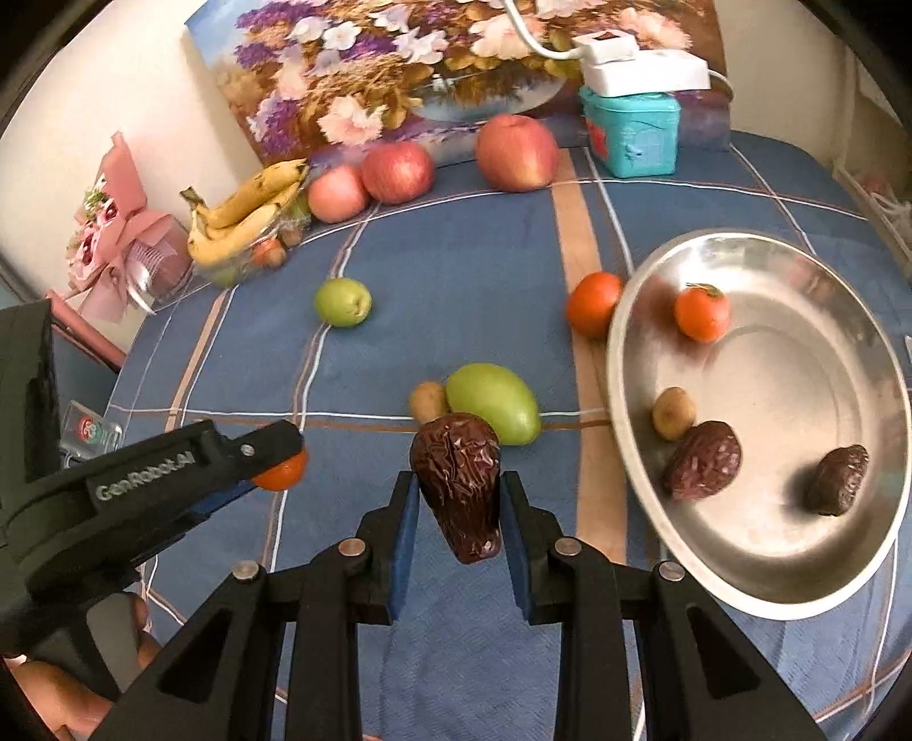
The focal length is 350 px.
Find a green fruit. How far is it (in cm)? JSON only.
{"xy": [496, 402], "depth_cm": 16.6}
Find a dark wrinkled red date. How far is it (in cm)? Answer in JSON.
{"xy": [459, 479], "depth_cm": 11.2}
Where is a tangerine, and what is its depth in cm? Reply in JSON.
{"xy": [703, 312], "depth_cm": 15.1}
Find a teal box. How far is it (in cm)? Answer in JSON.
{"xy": [631, 134], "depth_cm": 20.6}
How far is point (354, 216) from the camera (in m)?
0.346
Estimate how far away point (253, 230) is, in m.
0.313
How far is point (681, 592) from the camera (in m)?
0.055
